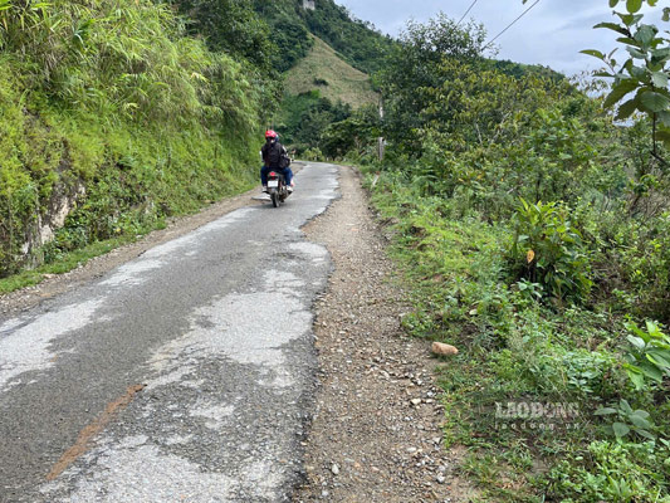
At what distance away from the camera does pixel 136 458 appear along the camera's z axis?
2.37m

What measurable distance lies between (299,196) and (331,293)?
7674 mm

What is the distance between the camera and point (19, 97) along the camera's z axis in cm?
640

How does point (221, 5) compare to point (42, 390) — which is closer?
point (42, 390)

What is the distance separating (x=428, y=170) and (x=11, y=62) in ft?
27.2

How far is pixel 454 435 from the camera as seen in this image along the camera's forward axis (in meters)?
2.51

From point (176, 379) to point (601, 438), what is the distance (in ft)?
8.59

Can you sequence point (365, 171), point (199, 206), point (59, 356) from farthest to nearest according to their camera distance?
point (365, 171) → point (199, 206) → point (59, 356)

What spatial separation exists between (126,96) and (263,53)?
9.80 meters

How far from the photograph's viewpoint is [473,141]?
11561 mm

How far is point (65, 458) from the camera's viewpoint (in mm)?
2370

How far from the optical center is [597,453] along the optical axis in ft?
6.63

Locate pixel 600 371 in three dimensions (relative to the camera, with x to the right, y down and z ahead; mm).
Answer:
(1550, 701, 2552)

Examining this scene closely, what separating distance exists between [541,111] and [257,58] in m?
14.0

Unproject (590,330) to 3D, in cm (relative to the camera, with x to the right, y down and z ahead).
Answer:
(196, 60, 336)

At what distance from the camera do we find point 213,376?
314 centimetres

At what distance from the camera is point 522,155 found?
6.75 m

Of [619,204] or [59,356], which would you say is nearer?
[59,356]

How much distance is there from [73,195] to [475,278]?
5.87 metres

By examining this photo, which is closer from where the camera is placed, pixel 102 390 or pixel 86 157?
pixel 102 390

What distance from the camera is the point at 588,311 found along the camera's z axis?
3.65m

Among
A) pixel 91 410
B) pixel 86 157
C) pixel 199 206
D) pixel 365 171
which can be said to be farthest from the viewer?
pixel 365 171

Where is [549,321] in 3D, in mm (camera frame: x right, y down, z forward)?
(1718, 557, 3501)
